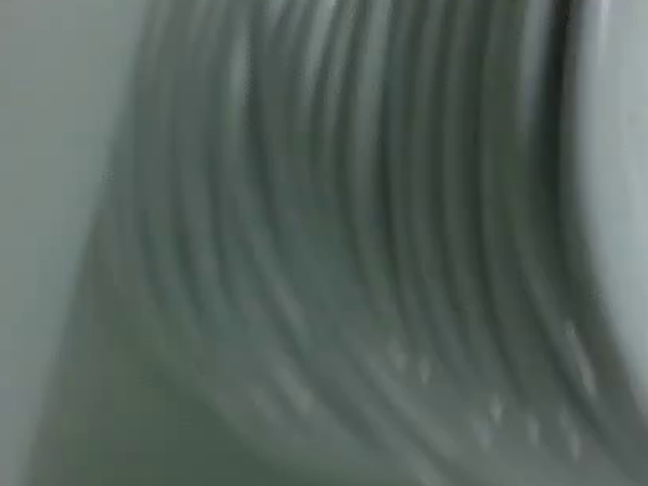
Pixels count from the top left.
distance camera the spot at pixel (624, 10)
About 15.0 centimetres

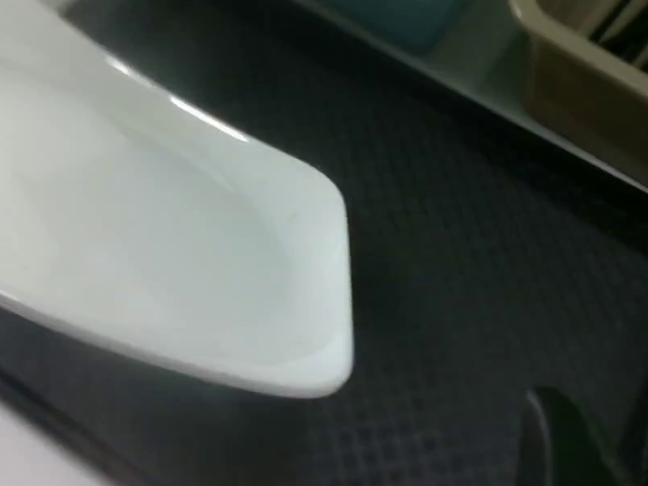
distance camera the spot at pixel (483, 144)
About 48.8 centimetres

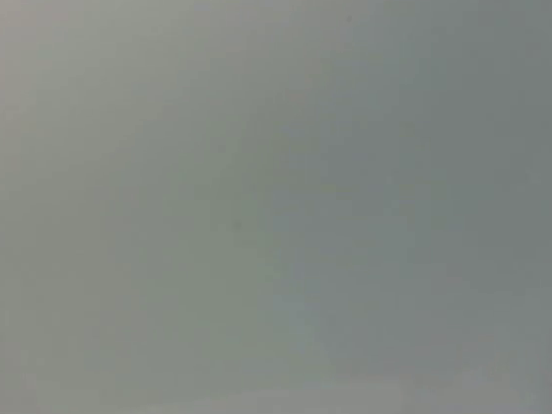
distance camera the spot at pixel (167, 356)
About 15.3 centimetres

